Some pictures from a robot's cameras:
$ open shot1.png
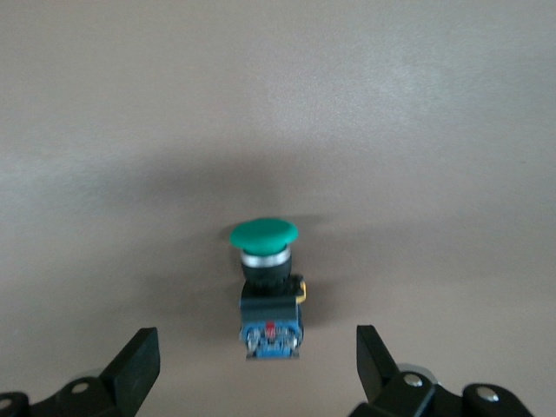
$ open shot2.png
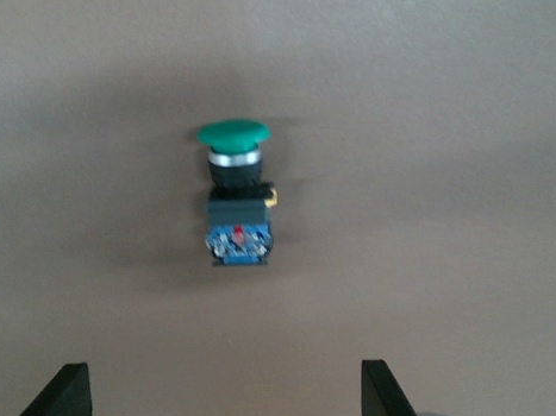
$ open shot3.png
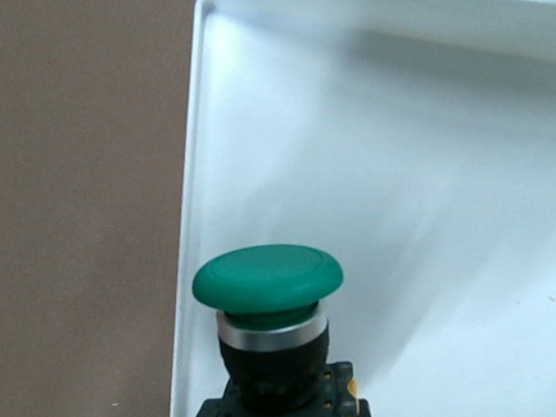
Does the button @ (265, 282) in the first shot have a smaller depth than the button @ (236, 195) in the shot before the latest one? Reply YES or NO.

YES

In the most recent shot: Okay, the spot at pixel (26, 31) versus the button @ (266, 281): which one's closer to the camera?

button @ (266, 281)

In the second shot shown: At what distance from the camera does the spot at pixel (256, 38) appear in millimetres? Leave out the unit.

246

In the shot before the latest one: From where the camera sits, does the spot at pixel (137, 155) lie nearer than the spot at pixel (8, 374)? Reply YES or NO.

YES

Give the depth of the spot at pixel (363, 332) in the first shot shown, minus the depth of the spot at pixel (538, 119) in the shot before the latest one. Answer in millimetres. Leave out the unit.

-125

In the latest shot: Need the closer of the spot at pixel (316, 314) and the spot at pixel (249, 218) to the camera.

spot at pixel (316, 314)

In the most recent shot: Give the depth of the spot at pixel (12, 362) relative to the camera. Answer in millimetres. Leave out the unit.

261

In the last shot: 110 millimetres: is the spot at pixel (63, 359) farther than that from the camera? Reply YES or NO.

YES

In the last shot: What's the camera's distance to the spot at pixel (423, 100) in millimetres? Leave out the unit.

208

